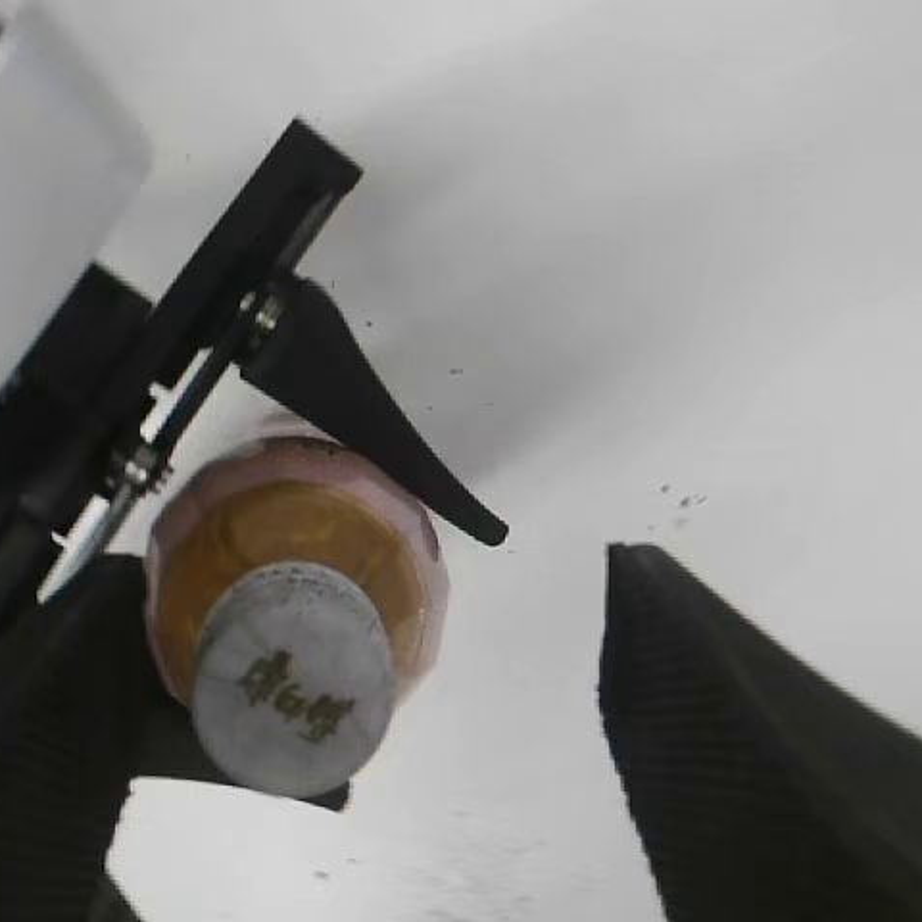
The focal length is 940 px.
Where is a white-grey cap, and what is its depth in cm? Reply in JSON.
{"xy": [294, 677], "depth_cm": 13.4}
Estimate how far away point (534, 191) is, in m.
0.350
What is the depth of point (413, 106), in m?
0.344
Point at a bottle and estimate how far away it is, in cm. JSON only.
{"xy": [298, 581], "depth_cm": 14.1}
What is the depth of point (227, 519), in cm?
17.5
